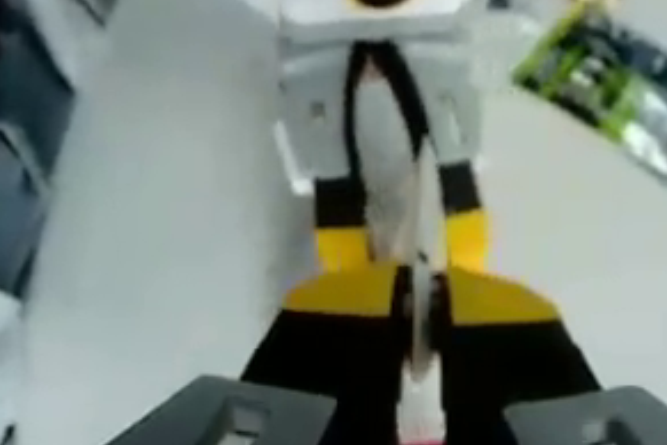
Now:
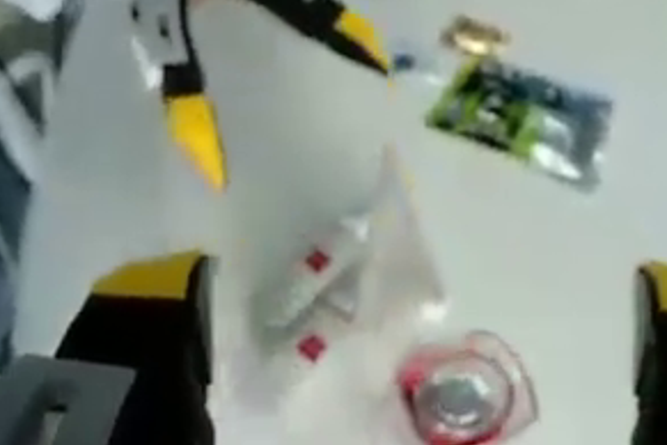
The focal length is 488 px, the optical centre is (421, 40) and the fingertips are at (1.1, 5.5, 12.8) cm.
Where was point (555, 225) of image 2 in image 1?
[638, 222]
